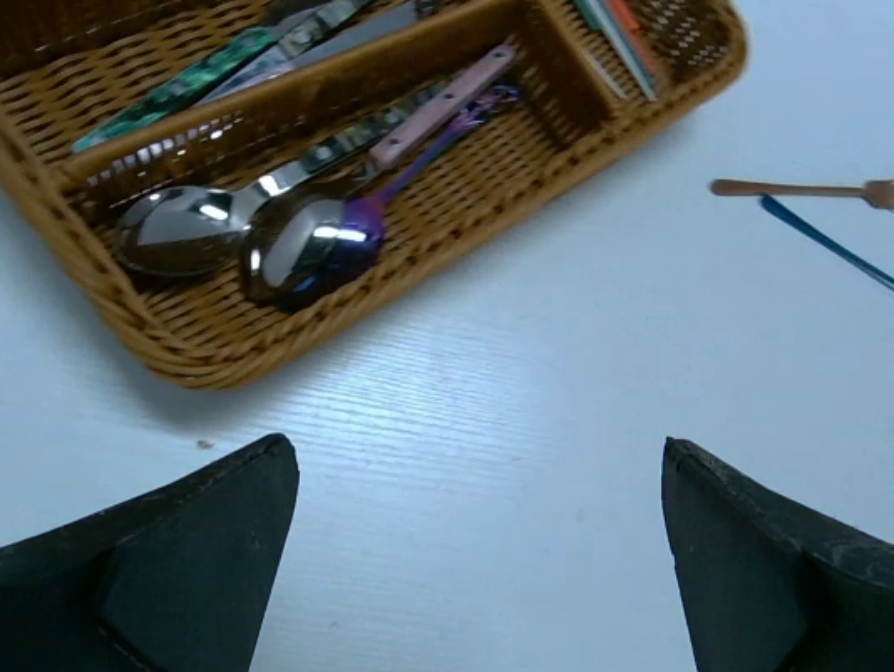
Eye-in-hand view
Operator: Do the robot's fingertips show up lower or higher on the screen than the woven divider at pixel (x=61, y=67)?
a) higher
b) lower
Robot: b)
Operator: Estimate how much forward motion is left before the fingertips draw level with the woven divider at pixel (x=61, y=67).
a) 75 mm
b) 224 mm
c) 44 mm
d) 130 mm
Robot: b)
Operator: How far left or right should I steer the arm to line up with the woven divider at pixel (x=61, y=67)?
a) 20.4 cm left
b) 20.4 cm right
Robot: a)
